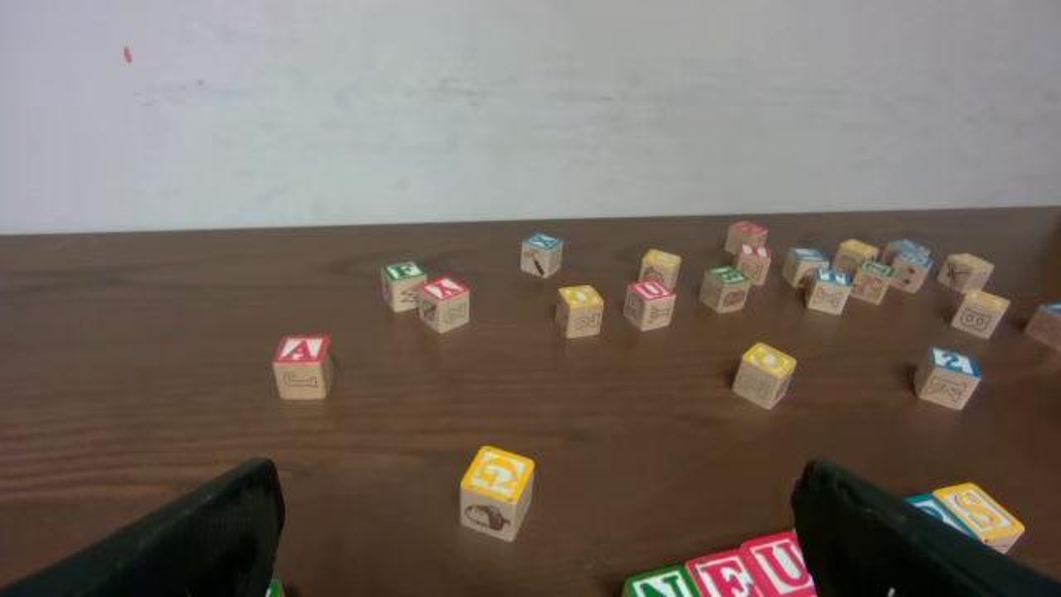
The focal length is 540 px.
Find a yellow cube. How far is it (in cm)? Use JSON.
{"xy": [499, 491], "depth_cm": 26.2}
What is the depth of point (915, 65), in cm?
65.6
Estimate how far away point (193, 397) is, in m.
0.35
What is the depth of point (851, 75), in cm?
64.4
